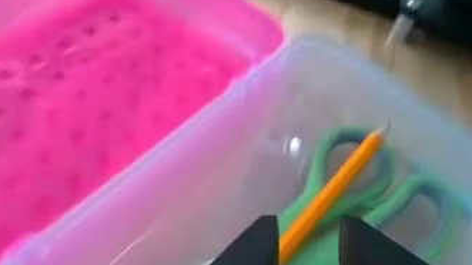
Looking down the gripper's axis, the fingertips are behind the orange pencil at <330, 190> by 0.083 m.
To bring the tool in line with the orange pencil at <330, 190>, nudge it right.
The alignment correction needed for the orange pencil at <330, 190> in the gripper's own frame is 0.014 m to the right and 0.023 m down.
